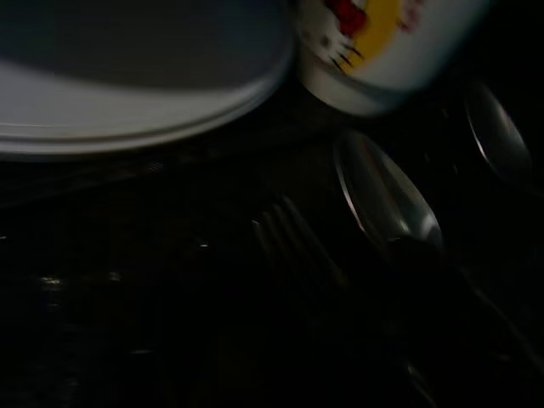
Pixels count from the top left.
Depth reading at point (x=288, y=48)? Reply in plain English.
I'd estimate 146 mm.

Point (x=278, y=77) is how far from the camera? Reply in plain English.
Roughly 138 mm from the viewpoint.

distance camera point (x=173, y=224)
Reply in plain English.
The camera is 100 mm from point (x=173, y=224).

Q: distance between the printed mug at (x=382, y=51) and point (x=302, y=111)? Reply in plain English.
I'd say 40 mm.

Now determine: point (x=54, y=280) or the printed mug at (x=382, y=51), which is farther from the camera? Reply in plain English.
The farther one is the printed mug at (x=382, y=51).

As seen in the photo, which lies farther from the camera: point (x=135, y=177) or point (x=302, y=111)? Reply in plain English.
I think point (x=302, y=111).

